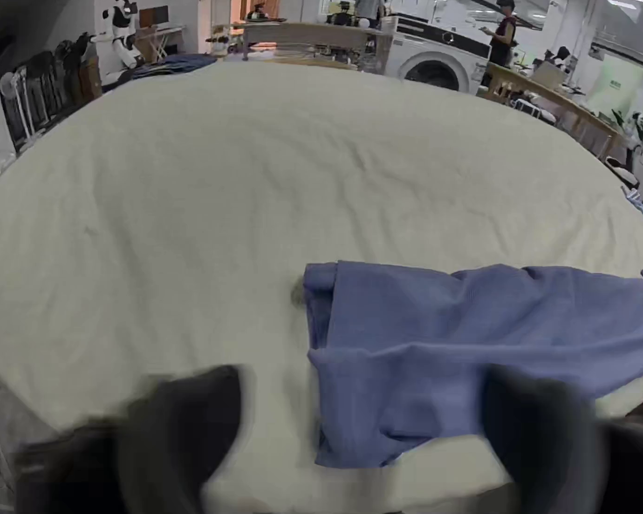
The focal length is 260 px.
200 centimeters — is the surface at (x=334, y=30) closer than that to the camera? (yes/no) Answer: yes
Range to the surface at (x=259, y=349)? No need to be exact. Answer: 16 centimeters
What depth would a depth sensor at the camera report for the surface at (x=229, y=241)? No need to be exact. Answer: 21 centimeters
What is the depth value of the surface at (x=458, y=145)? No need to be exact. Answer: 40 centimeters
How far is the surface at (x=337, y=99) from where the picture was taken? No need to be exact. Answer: 50 centimeters
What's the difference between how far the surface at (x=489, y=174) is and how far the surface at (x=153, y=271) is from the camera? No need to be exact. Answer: 16 centimeters
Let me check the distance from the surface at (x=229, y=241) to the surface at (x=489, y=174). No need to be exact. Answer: 38 centimeters
